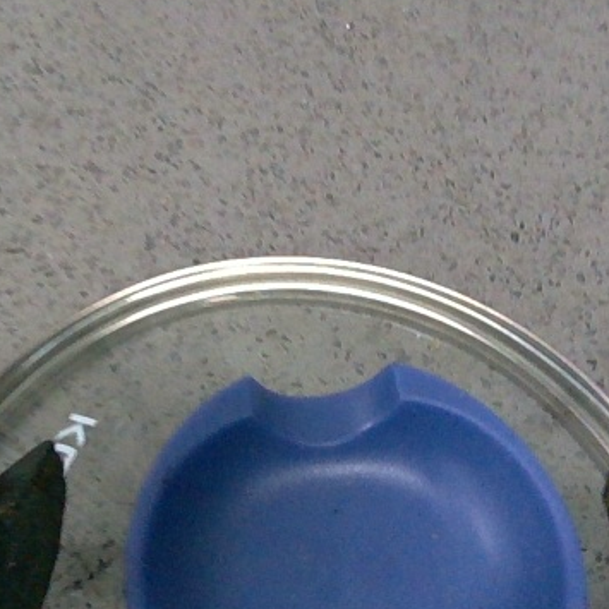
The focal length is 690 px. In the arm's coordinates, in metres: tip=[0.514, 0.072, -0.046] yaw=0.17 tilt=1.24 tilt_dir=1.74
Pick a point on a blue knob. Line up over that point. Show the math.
Blue knob: pixel (352, 560)
Spot straight below the gripper: (334, 469)
Gap right in the image: about 0.002 m
Gap up in the image: about -0.012 m
Image right, in the arm's axes = (cos(yaw), sin(yaw)) = (cos(0.17), sin(0.17)) = (0.986, 0.169)
Image up, in the arm's axes = (-sin(yaw), cos(yaw)) = (-0.169, 0.986)
Move = gap right * image right + gap up * image up = 0.002 * (0.986, 0.169) + (-0.012) * (-0.169, 0.986) = (0.004, -0.011) m
New position = tip + move = (0.514, 0.072) + (0.004, -0.011) = (0.518, 0.061) m
Length of the move = sqrt(0.004^2 + (-0.011)^2) = 0.012 m
Lined up already (within 0.02 m)? 0.012 < 0.02, so yes
